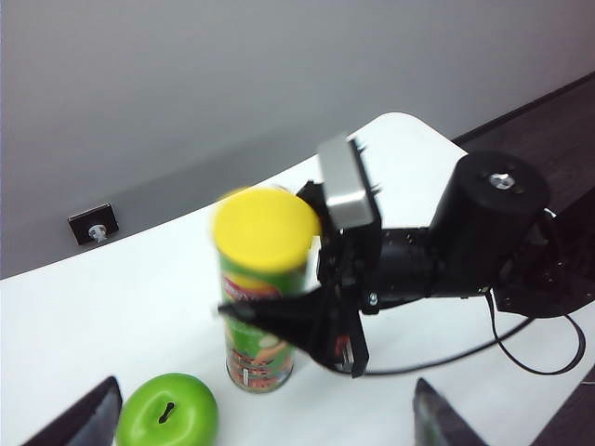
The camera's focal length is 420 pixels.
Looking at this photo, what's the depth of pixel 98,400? The distance from the camera to pixel 98,400 is 8.5 centimetres.
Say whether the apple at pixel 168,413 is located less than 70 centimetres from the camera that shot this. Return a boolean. true
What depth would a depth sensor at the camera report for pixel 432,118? The z-distance from the camera to pixel 432,118 is 149.3 centimetres.
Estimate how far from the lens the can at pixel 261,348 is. The depth of the can at pixel 261,348 is 33.0 centimetres.
